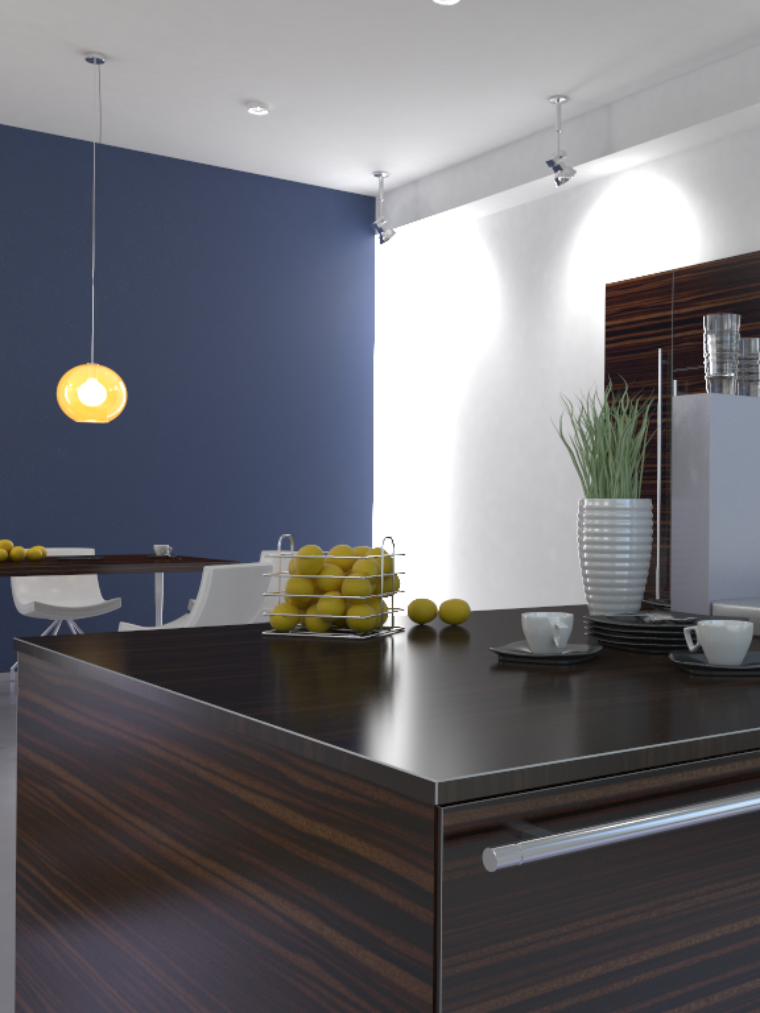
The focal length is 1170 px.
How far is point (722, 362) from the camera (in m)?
2.248
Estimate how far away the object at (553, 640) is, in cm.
176.8
